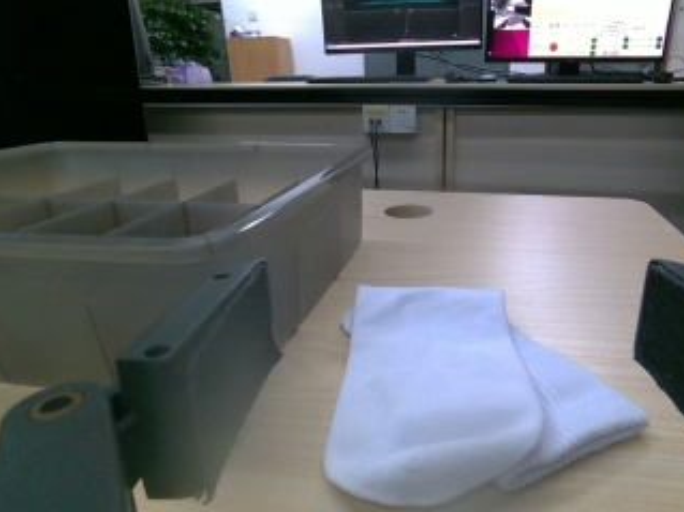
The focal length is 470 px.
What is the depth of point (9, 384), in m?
0.216
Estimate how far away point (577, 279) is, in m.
0.320
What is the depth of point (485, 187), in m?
1.353
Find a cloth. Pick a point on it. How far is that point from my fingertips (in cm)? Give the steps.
Where the fingertips would meet: pixel (449, 281), depth ≈ 11.2 cm
Cloth: pixel (468, 410), depth ≈ 17.6 cm
Forward = object depth - fingertip depth = 17.6 - 11.2 = 6.4 cm
Right of the fingertips ≈ 1.2 cm
Down from the fingertips ≈ 5.2 cm
Straight-line distance = √(forward² + right² + down²) = √(6.4² + 1.2² + 5.2²) = 8.3 cm
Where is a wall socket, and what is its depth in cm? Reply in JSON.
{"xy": [395, 116], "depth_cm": 138.5}
